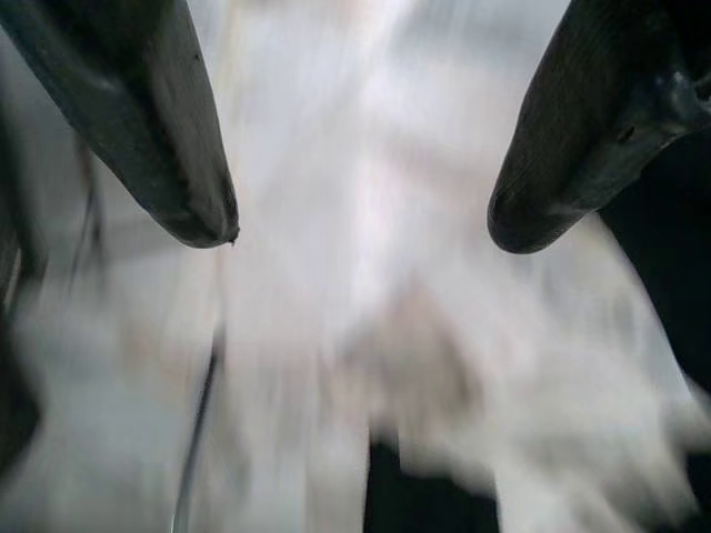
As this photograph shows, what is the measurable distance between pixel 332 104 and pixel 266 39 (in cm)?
13.8

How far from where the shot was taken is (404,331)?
86.3 cm

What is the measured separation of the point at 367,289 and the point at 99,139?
785mm

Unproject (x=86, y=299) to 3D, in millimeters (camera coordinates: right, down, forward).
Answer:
(-549, 50, 900)

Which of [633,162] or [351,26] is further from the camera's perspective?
[351,26]

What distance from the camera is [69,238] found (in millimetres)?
848

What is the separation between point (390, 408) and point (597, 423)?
0.413 meters

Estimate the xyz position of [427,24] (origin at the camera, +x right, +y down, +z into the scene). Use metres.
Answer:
(0.104, -0.364, 0.644)

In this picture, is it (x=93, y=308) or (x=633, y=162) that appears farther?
(x=93, y=308)

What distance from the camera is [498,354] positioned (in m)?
0.857

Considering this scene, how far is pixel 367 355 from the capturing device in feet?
2.921

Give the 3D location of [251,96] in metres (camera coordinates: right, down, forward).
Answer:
(-0.170, -0.291, 0.722)

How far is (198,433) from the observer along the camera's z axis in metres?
0.814

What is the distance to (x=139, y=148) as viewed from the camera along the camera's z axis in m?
0.061

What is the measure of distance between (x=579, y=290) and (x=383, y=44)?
1.761 feet

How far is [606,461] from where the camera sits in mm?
913

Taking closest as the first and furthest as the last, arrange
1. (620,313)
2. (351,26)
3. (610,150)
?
1. (610,150)
2. (351,26)
3. (620,313)

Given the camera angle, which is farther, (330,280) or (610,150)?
(330,280)

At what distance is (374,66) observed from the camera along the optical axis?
676 millimetres

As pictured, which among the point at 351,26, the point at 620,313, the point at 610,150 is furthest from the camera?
the point at 620,313

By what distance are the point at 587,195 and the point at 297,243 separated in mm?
769

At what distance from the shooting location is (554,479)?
946mm

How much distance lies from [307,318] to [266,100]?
1.319 ft
